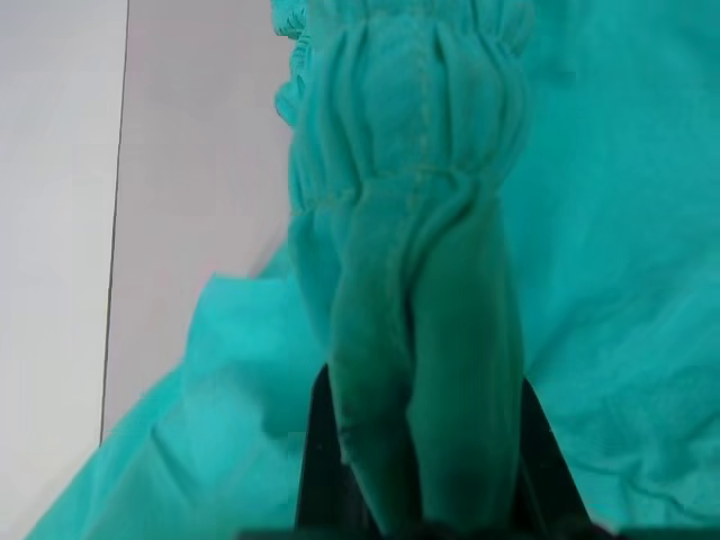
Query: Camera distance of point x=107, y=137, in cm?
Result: That's 27.9 centimeters.
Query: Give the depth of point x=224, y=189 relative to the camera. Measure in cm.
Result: 23.7 centimeters from the camera.
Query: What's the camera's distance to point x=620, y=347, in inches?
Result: Roughly 5.8 inches.
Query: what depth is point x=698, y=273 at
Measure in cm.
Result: Somewhere near 15.2 centimeters.
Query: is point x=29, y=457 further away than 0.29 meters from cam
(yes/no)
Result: no
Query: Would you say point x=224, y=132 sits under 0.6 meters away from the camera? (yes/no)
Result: yes
